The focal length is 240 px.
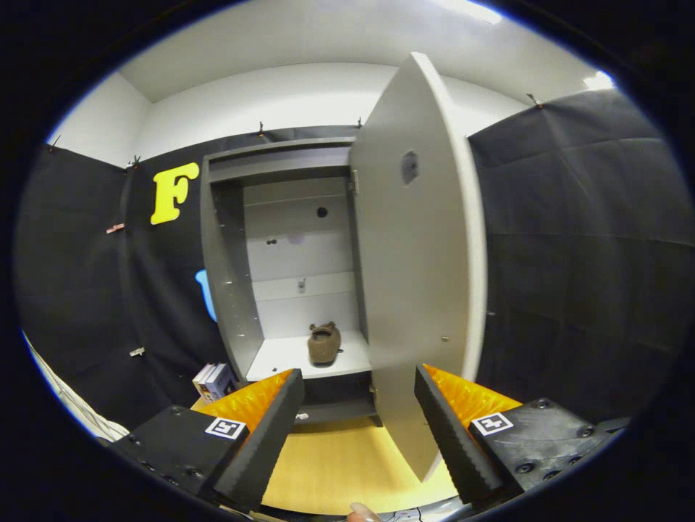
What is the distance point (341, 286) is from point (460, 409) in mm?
700

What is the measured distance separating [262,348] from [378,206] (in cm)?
59.6

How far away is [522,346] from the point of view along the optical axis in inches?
29.29

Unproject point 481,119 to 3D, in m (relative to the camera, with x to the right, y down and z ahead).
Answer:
(0.727, -0.923, 0.943)

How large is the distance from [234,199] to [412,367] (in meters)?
0.673

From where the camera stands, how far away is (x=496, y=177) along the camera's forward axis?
0.833m

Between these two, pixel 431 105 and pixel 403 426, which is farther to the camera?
pixel 403 426

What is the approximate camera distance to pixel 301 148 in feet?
1.609

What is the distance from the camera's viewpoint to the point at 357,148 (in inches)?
17.95

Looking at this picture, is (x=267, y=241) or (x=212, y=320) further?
(x=212, y=320)

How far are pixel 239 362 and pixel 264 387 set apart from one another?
464mm

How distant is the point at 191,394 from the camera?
819mm

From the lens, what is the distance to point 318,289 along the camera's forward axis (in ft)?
2.513

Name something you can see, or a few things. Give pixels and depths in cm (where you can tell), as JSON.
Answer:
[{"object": "grey shoe cabinet", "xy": [232, 291], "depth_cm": 54.7}, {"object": "cabinet door", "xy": [418, 275], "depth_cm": 28.1}, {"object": "back panel", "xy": [300, 239], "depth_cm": 75.4}, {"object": "light wooden floor", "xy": [332, 464]}]

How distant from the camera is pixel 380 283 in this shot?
420 mm

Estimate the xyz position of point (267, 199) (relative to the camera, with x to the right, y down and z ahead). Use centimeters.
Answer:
(-26.6, -23.6, 73.4)

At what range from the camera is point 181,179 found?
80.2cm
